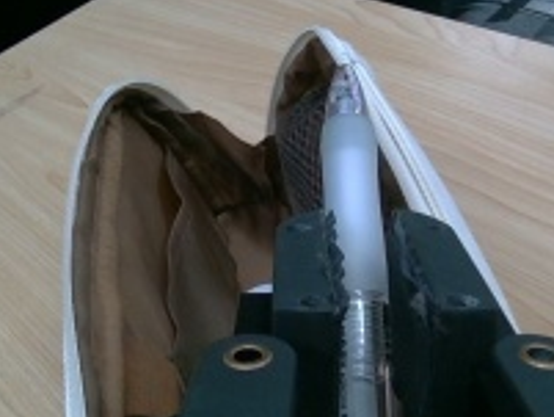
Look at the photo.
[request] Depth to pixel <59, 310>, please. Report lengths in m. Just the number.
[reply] 0.285
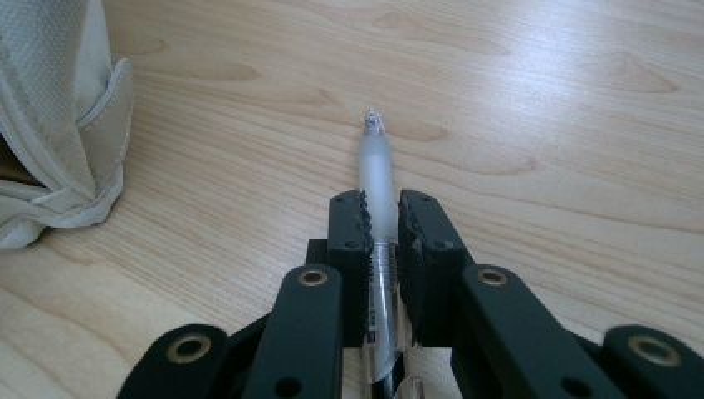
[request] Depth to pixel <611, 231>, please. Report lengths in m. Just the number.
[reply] 0.115
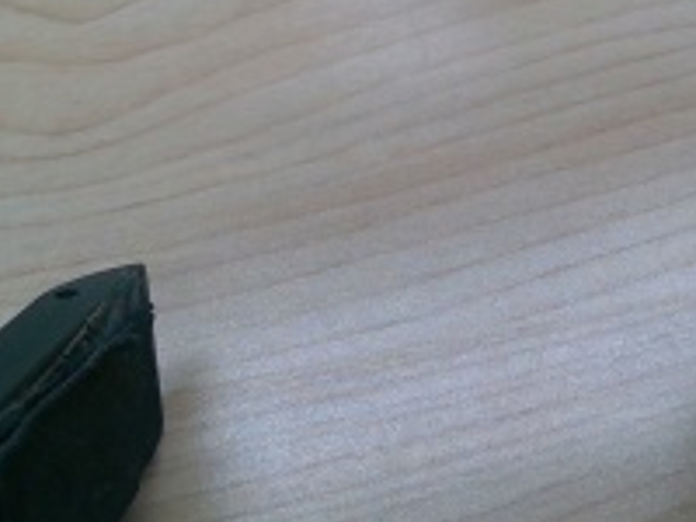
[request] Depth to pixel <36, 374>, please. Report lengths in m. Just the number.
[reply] 0.069
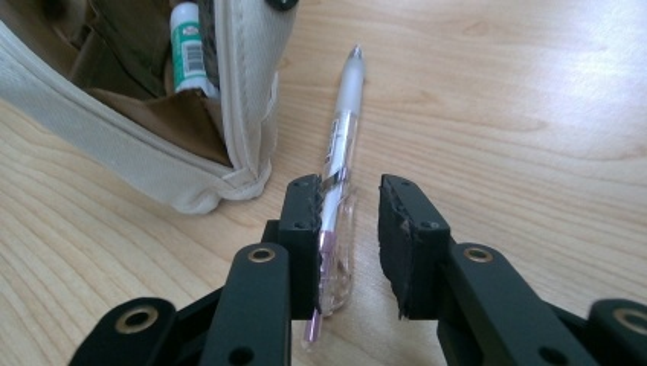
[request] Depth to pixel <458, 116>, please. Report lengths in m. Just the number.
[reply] 0.148
